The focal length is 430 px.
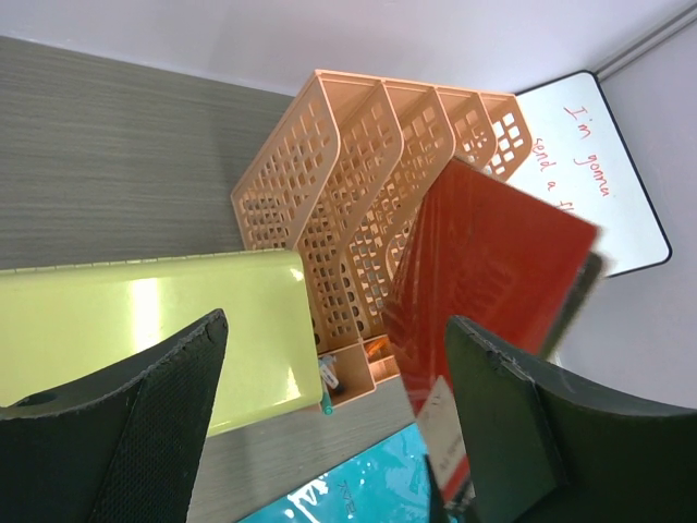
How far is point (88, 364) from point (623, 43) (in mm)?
984

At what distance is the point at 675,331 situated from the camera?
784mm

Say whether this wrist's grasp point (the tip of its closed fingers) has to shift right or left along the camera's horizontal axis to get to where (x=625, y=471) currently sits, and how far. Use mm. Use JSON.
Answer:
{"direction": "right", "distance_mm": 42}

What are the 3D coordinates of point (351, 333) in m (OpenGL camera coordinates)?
(0.002, -0.092, -0.567)

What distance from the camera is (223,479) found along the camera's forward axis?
0.500m

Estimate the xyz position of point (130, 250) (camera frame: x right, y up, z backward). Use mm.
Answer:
(-271, 17, -526)

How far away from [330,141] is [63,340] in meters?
0.270

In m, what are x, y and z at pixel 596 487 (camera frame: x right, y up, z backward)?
(0.038, -0.034, -0.065)

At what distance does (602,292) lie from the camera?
888mm

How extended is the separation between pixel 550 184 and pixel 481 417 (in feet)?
2.755

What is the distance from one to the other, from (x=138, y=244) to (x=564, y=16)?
2.434 ft

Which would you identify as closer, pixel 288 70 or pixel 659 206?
pixel 288 70

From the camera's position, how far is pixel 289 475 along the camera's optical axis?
540 millimetres

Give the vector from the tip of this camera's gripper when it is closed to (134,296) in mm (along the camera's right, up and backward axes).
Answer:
(-163, -7, -179)

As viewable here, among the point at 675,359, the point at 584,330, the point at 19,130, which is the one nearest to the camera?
the point at 19,130

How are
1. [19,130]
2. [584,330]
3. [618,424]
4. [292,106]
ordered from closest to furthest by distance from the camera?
[618,424], [292,106], [19,130], [584,330]

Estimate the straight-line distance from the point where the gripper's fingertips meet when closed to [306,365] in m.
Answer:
0.260

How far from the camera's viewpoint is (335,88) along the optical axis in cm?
43.3

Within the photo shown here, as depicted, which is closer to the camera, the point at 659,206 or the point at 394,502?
the point at 394,502

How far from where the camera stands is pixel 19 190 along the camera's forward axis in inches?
18.99

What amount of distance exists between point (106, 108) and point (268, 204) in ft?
0.866

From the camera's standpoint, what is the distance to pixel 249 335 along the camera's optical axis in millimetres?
372

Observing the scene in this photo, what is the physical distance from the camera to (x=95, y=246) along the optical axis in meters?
0.505

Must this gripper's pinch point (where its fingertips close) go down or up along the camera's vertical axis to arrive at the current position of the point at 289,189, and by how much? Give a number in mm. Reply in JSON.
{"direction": "up", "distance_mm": 102}

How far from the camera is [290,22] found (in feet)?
1.953

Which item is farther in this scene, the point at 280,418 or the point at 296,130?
the point at 280,418

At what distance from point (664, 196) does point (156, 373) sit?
0.954 metres
